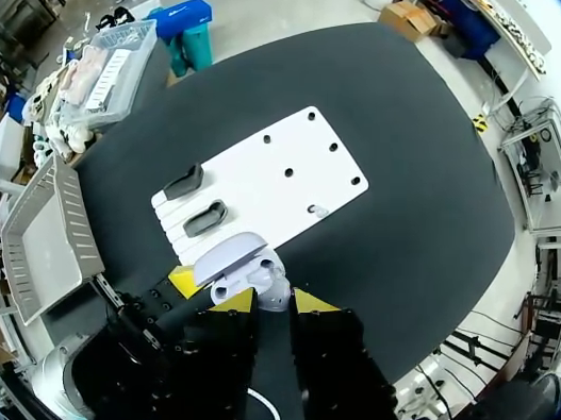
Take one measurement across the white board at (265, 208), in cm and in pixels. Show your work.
Actual size ≈ 15.8 cm
Edge pixels: (229, 148), (285, 241)
Apparent size = √((285 - 229)² + (241 - 148)²) = 109 px
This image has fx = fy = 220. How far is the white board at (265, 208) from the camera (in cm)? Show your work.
Distance from the camera = focal length × actual size / apparent size = 220 × 15.8 / 109 = 31.9 cm
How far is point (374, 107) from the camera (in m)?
0.348
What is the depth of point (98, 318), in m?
0.286
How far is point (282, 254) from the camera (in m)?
0.313
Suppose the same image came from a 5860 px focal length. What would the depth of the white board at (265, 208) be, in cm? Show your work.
Distance from the camera = focal length × actual size / apparent size = 5860 × 15.8 / 109 = 849.4 cm
